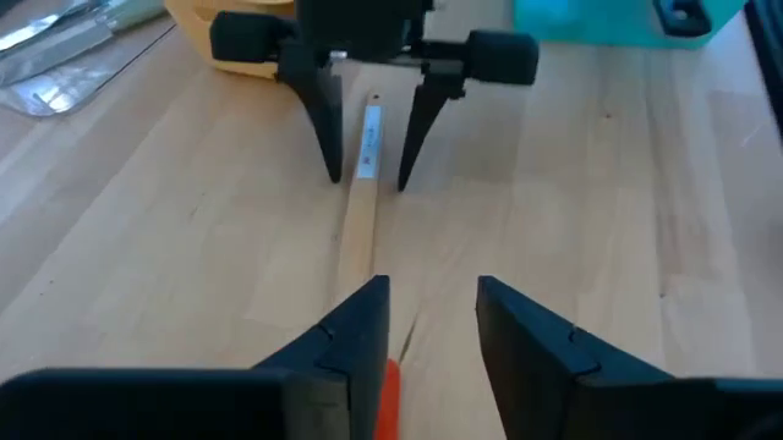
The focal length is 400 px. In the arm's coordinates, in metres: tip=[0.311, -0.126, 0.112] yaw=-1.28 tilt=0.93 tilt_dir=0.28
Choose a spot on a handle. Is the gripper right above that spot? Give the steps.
Handle: at (683, 17)
Going straight down, the gripper lands at: (410, 386)
Error right in the picture ≈ 0.160 m
Error up in the picture ≈ 0.186 m
Picture right, in the arm's axes = (cos(yaw), sin(yaw)) = (cos(-1.28), sin(-1.28)) = (0.287, -0.958)
Picture up, in the arm's axes = (-sin(yaw), cos(yaw)) = (0.958, 0.287)
Move = error right · picture right + error up · picture up = 0.160 · (0.287, -0.958) + 0.186 · (0.958, 0.287) = (0.224, -0.100) m
New position = tip + move = (0.311, -0.126) + (0.224, -0.100) = (0.535, -0.226) m
Length of the move = √(0.224² + (-0.100)²) = 0.245 m
Lined up (within 0.02 m)? 0.245 ≥ 0.02, so no
